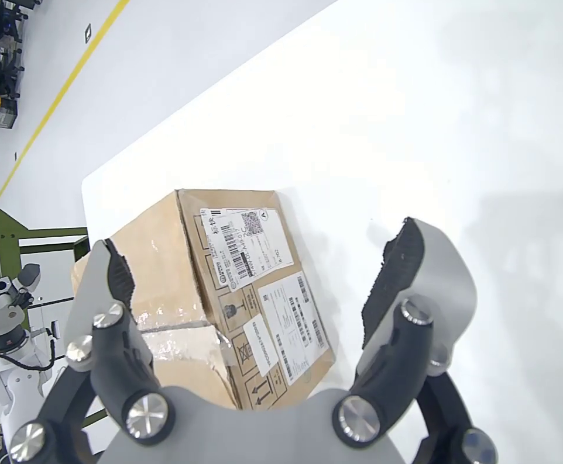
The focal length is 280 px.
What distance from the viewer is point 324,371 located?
0.358m

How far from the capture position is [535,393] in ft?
0.812

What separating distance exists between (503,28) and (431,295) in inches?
11.16

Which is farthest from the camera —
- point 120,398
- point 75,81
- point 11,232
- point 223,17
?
point 75,81

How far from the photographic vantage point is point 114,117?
1812 mm

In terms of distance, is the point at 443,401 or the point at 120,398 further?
the point at 443,401

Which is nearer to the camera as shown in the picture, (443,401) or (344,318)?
(443,401)

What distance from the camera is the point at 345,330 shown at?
0.349 meters

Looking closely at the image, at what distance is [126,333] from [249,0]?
149.8 centimetres

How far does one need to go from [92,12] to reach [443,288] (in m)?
3.040

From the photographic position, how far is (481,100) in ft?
0.801

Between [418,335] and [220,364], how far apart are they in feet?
0.678

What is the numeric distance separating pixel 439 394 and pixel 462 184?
23.8cm

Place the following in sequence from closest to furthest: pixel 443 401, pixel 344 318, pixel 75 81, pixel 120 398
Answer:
pixel 120 398, pixel 443 401, pixel 344 318, pixel 75 81

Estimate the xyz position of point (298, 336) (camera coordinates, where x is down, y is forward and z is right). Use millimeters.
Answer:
(127, 343, 18)

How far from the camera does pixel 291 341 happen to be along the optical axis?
0.328 m

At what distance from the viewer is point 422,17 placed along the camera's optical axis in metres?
0.258

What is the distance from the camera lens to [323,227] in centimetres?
34.9

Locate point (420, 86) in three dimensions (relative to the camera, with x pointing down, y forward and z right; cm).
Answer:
(-14.3, 26.9, 13.5)

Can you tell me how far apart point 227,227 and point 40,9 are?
4308 mm

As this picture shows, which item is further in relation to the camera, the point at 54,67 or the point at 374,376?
the point at 54,67

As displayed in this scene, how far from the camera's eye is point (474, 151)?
25.3 cm

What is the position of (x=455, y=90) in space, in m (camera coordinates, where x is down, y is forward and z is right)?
(-0.131, 0.255, 0.160)
